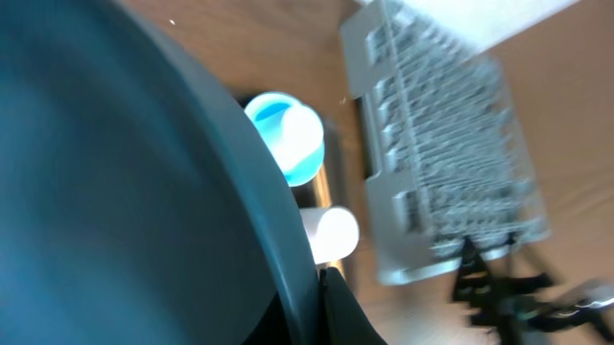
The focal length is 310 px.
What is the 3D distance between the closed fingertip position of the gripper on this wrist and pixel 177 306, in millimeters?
61

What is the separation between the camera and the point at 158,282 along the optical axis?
12.3cm

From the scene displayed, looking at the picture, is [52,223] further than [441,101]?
No

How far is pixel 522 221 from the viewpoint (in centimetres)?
73.6

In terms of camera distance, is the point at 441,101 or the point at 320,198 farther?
the point at 441,101

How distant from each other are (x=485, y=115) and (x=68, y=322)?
846 mm

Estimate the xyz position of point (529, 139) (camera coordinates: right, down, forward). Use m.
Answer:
(0.581, -0.091, 0.818)

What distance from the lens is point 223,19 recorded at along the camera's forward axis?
43.4cm

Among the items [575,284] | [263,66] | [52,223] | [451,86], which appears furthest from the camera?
[575,284]

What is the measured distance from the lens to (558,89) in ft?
2.54

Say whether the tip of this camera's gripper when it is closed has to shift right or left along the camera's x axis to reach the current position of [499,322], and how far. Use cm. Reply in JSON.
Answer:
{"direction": "right", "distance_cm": 20.8}

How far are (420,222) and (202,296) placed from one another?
398 mm

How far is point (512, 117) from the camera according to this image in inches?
32.98

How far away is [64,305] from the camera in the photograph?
136mm

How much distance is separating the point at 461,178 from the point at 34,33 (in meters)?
0.65

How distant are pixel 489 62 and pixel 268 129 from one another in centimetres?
72.2

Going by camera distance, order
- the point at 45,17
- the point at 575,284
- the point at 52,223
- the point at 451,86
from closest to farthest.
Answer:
the point at 45,17, the point at 52,223, the point at 451,86, the point at 575,284

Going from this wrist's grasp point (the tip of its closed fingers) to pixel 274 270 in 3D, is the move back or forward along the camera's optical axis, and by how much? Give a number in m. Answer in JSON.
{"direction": "back", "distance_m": 0.030}

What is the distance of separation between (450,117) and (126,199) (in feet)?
2.13

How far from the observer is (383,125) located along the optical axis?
0.51 m

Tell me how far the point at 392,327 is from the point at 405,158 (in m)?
0.27

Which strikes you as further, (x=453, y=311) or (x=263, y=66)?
(x=453, y=311)

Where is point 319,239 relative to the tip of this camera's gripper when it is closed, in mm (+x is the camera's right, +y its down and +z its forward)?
(12, 38, 248)

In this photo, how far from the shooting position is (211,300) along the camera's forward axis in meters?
0.12

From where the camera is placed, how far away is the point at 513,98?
0.85 metres

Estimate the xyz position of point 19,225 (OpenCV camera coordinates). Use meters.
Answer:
(-0.123, 0.022, 0.131)

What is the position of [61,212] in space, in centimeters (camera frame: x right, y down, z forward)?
(-10.4, 1.6, 12.9)
